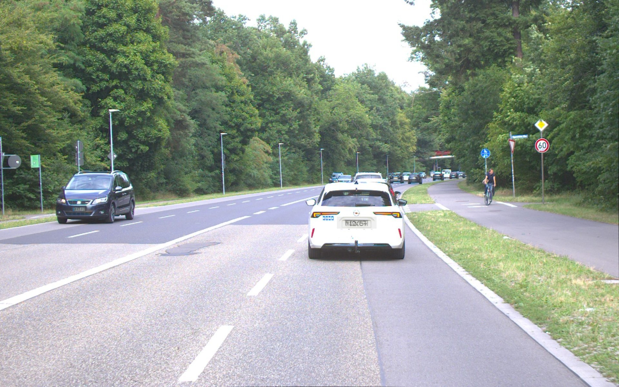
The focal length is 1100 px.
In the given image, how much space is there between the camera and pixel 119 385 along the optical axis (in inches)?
318

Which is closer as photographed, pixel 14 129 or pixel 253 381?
pixel 253 381

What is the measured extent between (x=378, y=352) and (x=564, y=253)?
1186 centimetres

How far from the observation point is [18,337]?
10.4m

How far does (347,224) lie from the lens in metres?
19.0

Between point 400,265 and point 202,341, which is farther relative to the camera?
point 400,265

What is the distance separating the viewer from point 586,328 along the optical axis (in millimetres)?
10914

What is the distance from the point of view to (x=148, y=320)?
11706 millimetres

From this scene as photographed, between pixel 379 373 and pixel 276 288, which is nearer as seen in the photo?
pixel 379 373

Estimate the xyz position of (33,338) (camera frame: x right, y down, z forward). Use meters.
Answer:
(-2.58, 1.39, 10.40)

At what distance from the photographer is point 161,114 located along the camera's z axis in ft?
236

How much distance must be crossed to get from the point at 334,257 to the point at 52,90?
130ft

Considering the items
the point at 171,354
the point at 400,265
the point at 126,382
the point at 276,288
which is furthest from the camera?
the point at 400,265

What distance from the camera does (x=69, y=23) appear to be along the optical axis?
63834mm

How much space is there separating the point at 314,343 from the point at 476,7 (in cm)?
6225

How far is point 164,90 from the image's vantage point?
227 ft

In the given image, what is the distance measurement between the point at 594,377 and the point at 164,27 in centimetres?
6422

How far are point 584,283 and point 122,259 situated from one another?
8.88 meters

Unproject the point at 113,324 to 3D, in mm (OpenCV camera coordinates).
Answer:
(-1985, 1380, 11332)

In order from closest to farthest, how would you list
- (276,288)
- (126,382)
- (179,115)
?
(126,382) → (276,288) → (179,115)

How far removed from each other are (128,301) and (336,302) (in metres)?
2.52

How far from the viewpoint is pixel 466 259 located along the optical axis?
20.2m

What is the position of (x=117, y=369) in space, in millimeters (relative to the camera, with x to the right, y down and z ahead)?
(-1485, 1392, 8625)
